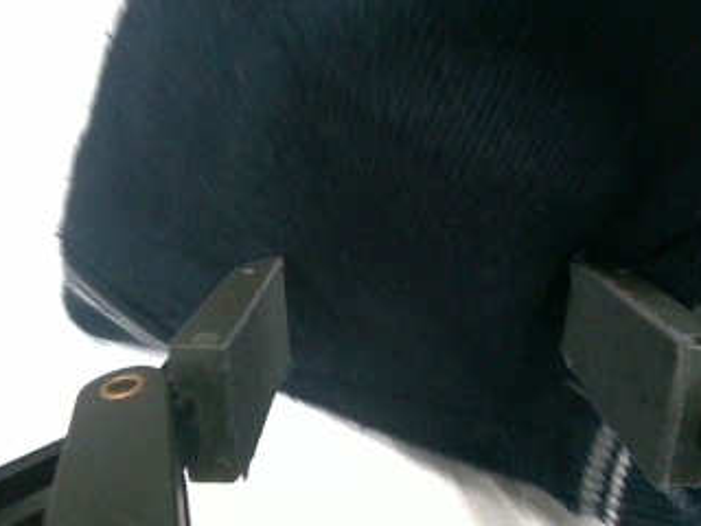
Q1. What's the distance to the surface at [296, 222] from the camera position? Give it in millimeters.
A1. 112 mm, roughly.

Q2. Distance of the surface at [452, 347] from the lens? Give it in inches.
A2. Close to 5.1 in.

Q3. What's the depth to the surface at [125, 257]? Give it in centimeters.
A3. Around 13.5 cm.

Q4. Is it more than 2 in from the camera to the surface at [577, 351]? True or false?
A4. True.

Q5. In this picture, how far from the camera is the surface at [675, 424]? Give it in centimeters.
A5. 6.6 cm from the camera.

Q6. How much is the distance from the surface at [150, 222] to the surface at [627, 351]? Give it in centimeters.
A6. Around 11.5 cm.

